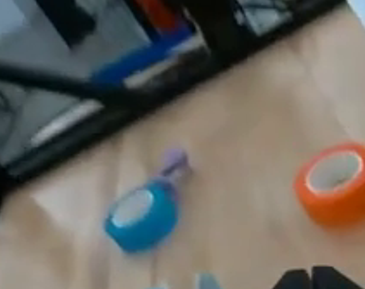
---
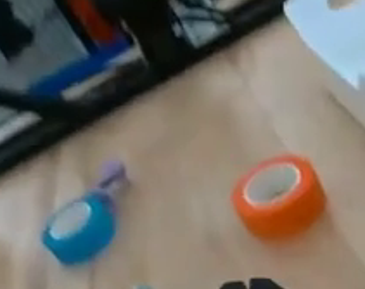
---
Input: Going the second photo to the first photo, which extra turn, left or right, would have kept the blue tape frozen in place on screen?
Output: Right
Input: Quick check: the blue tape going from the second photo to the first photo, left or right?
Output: Right
